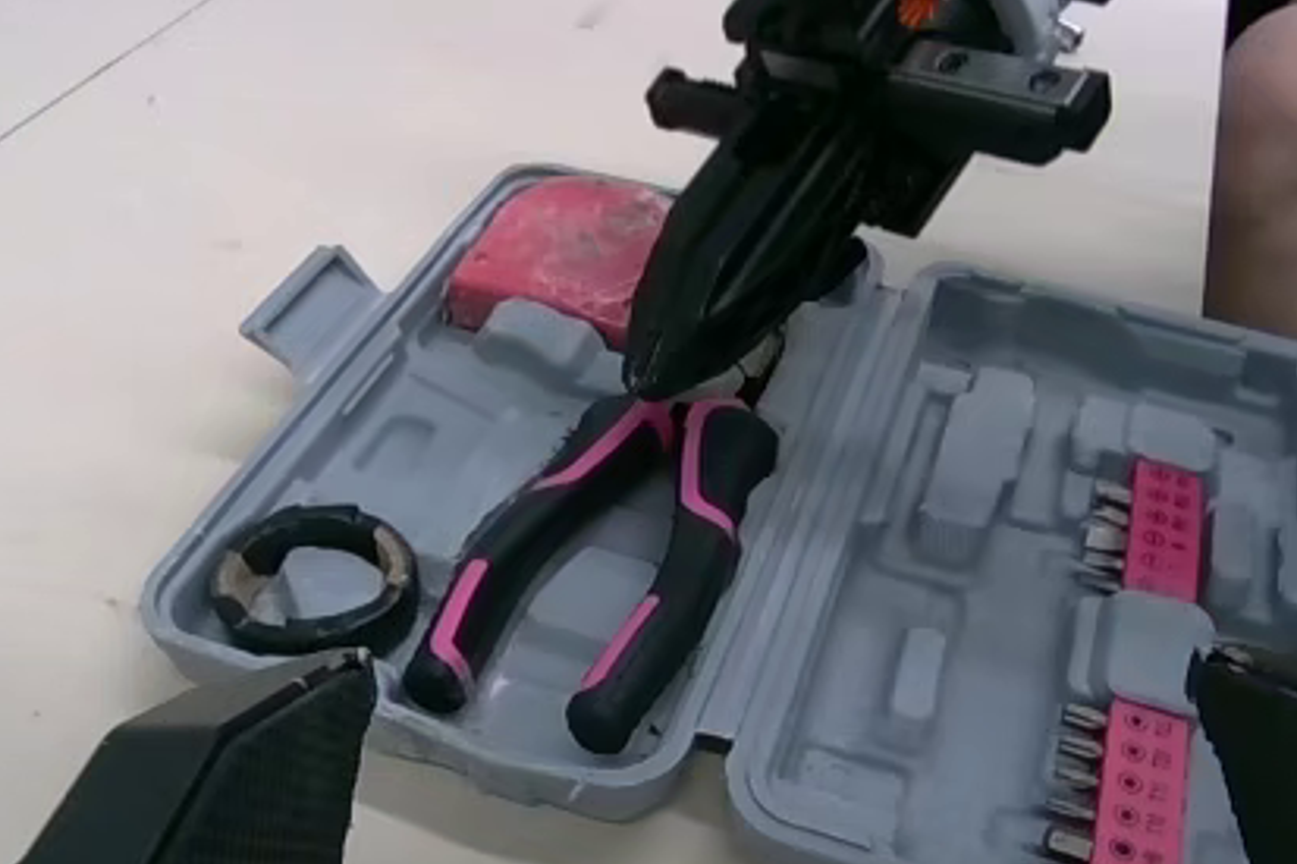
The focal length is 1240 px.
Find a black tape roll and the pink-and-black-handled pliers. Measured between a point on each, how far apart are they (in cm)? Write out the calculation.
Black tape roll: at (334, 529), depth ≈ 27.5 cm
Pink-and-black-handled pliers: at (717, 450), depth ≈ 28.6 cm
Difference across the image ≈ 8.8 cm
Depth difference = 28.6 − 27.5 = 1.1 cm
Distance = √(difference across the image² + depth difference²) = √(8.8² + 1.1²) = 8.9 cm
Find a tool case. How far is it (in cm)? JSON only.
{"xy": [906, 633], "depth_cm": 26.9}
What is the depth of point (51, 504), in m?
0.30
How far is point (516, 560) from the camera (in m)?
0.27
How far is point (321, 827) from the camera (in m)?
0.09
